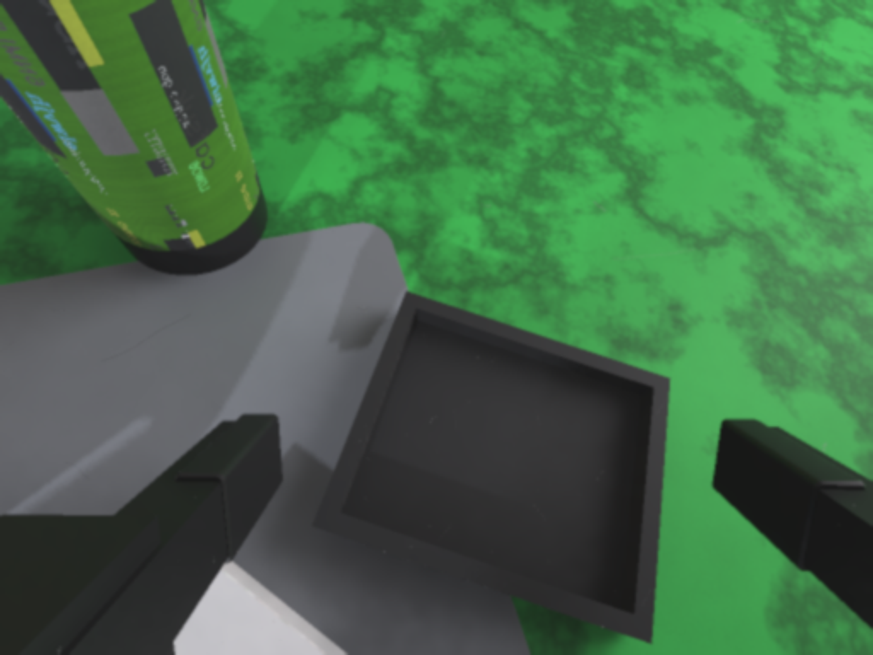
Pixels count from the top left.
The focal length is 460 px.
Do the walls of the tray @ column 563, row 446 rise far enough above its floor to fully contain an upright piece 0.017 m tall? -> no
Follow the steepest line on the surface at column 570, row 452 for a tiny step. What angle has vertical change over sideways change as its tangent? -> 0°
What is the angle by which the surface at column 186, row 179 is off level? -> 90°
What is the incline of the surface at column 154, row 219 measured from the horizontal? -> 90°
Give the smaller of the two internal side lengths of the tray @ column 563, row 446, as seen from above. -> 0.066 m
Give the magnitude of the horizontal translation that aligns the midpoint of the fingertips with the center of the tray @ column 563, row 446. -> 0.012 m
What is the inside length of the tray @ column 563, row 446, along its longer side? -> 0.082 m
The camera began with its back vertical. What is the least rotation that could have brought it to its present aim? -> 63°
